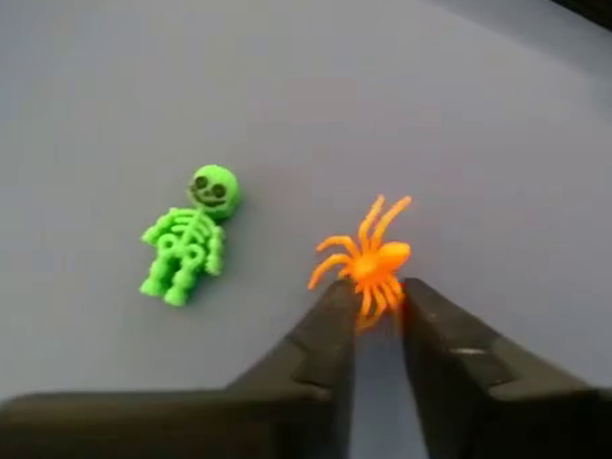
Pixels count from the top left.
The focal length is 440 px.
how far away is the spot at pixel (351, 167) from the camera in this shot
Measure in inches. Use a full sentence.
From where the picture was taken, the spot at pixel (351, 167) is about 4.6 in away.
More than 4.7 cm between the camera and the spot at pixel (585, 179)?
yep
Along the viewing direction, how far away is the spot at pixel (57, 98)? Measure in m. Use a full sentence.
The spot at pixel (57, 98) appears at a camera distance of 0.122 m.
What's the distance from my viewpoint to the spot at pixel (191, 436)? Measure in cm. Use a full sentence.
The estimated depth of the spot at pixel (191, 436) from the camera is 3.5 cm.
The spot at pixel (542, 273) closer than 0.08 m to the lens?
nope
